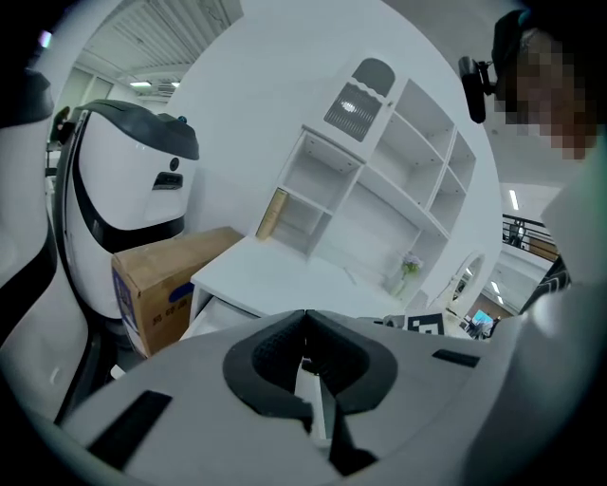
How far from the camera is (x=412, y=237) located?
0.946 metres

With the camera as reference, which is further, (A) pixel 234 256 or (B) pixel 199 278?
(A) pixel 234 256

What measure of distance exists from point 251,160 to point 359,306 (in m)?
0.974

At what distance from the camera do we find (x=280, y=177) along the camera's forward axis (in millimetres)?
556

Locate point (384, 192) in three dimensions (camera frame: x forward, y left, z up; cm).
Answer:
(71.9, -44.4, 28.3)

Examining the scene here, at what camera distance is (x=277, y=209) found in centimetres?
58.7

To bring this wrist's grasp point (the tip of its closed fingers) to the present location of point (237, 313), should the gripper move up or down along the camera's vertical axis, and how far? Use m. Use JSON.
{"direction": "down", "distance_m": 0.162}

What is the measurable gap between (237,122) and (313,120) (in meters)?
0.579

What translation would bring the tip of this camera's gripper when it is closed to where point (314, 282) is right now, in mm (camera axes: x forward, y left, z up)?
(435, -28, -102)

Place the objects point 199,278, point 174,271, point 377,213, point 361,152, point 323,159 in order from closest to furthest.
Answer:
point 199,278 < point 174,271 < point 361,152 < point 323,159 < point 377,213

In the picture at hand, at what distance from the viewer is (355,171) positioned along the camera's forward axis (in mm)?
597

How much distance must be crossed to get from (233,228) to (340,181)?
731 mm

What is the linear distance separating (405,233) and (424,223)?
18.4 cm

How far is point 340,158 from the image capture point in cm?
59.7

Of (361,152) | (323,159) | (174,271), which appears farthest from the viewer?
(323,159)

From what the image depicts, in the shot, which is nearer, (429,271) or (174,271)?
(174,271)

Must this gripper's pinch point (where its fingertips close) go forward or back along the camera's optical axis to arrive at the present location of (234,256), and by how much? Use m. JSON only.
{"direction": "forward", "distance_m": 0.308}

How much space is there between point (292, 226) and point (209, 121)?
92.5 centimetres

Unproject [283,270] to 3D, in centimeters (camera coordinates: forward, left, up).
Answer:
(50.6, 8.0, -9.9)

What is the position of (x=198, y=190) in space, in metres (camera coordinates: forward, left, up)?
(0.796, 0.710, 0.349)

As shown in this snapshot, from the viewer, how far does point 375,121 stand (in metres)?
0.485

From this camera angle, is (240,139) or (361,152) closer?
(361,152)

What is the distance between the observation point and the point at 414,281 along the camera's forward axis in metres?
0.813

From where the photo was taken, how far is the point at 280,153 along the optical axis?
0.778m

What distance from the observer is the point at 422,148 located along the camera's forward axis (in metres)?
0.588

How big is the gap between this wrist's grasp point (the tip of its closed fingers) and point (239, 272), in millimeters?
313

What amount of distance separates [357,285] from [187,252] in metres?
0.800
